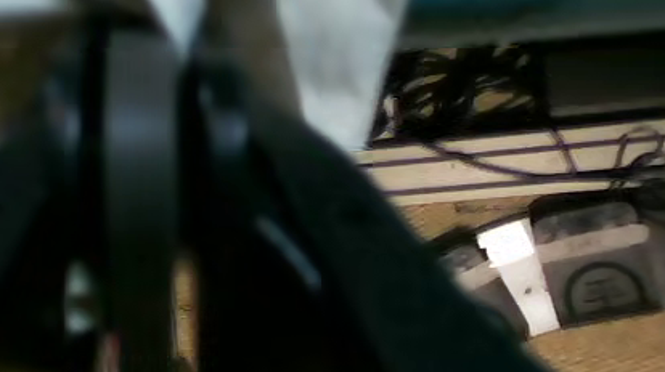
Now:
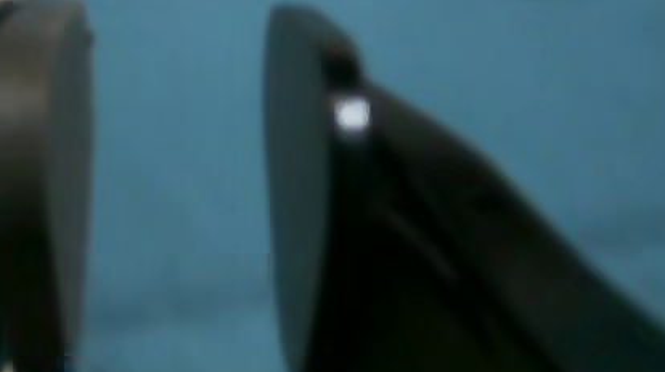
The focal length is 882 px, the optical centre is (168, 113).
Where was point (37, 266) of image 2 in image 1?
on the gripper
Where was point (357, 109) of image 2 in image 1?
on the gripper
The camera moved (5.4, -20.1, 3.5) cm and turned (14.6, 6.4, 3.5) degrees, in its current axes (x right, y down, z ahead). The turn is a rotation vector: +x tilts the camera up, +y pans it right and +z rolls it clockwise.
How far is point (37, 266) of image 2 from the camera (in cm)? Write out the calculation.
In image 1: it moves with the camera, so can't triangulate
Depth by eye ≈ 8.8 cm
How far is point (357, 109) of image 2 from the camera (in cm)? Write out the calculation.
In image 1: it moves with the camera, so can't triangulate
Depth by eye ≈ 8.7 cm
